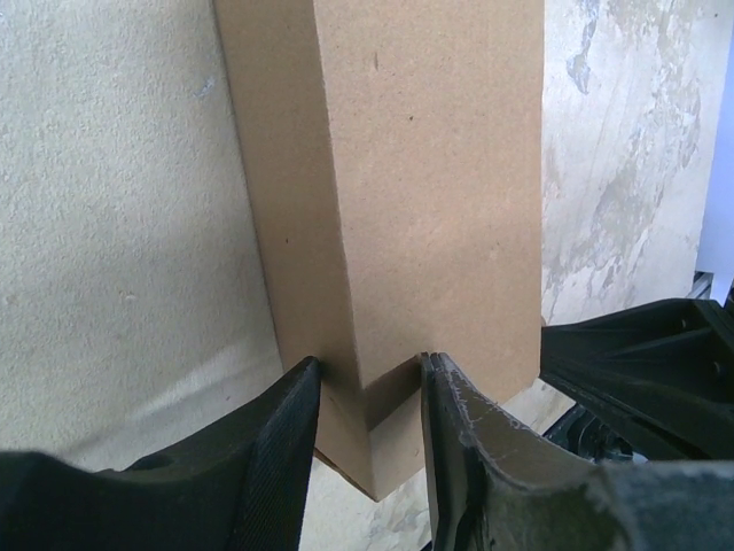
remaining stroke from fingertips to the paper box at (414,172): 2.7 centimetres
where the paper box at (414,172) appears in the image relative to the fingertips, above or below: above
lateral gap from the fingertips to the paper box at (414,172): 1.1 centimetres to the right
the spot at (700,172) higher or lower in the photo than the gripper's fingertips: higher
